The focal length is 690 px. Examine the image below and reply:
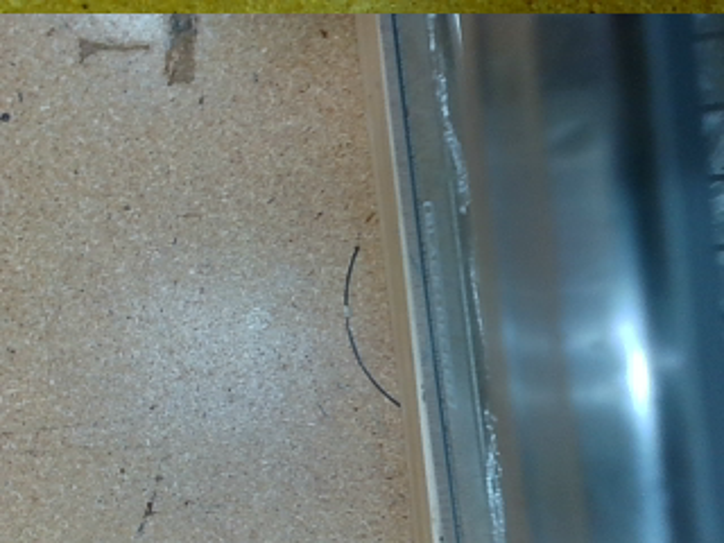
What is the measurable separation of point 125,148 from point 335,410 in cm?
14.4

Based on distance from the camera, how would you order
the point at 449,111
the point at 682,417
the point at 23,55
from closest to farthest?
the point at 449,111, the point at 682,417, the point at 23,55

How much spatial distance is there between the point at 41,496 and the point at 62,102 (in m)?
0.167

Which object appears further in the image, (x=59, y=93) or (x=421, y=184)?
(x=59, y=93)

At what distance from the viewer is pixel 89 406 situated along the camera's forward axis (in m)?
0.298

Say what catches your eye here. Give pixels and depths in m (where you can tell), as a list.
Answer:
- speckled tabletop (182, 295): 0.298 m
- oven (566, 272)

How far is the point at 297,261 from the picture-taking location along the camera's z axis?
0.993 ft

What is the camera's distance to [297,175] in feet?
0.984

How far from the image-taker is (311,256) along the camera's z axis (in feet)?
0.995

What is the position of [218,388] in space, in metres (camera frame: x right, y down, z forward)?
(-0.068, 0.052, 0.303)

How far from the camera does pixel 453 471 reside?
23.8 centimetres

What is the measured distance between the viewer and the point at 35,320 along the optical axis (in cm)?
29.2

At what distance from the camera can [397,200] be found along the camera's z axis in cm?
23.4

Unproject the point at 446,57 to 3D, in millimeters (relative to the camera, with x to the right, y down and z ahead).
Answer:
(24, -68, 223)

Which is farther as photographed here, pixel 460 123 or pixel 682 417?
pixel 682 417

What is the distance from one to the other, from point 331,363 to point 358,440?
0.122 feet

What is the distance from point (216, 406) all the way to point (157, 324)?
44 millimetres

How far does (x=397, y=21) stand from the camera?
0.223m
